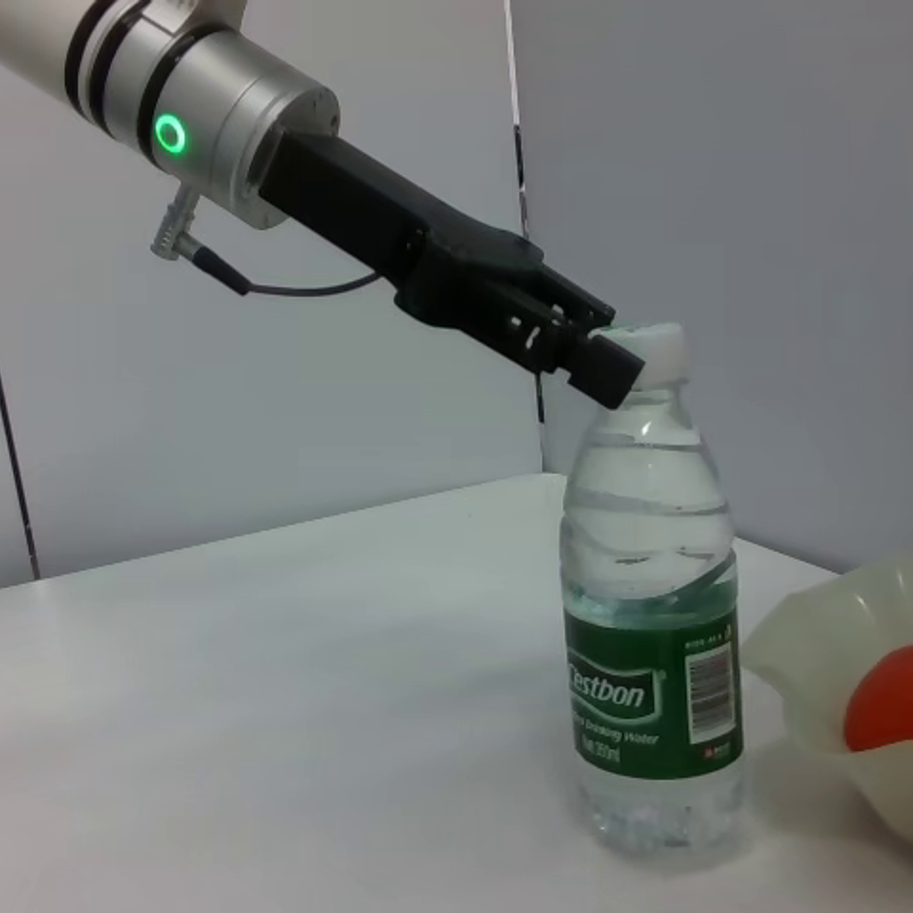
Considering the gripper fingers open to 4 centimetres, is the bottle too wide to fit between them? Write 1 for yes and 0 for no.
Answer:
1
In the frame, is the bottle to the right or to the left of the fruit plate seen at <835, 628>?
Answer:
Left.
